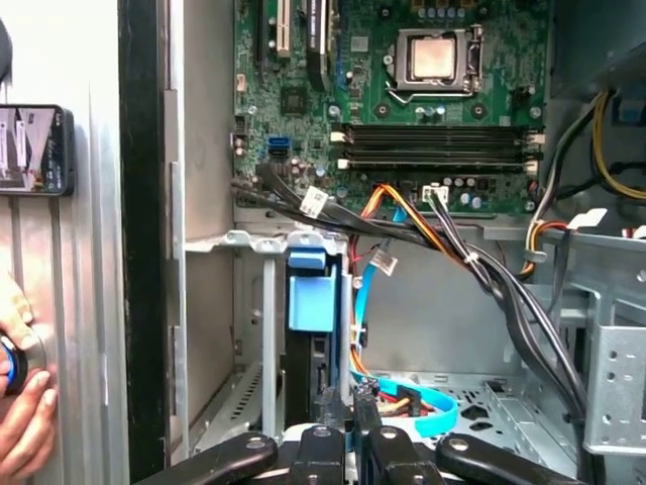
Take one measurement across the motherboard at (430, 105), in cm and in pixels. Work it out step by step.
Real size ≈ 24.3 cm
Opposite edges: (235, 101), (543, 108)
Apparent size = √((543 − 235)² + (108 − 101)²) = 308 px
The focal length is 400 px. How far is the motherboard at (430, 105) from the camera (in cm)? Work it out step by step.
Distance from the camera = focal length × real size ÷ apparent size = 400 × 24.3 ÷ 308 = 31.6 cm
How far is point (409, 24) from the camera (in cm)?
30.8
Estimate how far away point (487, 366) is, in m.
0.348
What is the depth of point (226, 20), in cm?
30.9
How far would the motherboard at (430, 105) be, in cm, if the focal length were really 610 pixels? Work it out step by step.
Distance from the camera = focal length × real size ÷ apparent size = 610 × 24.3 ÷ 308 = 48.1 cm
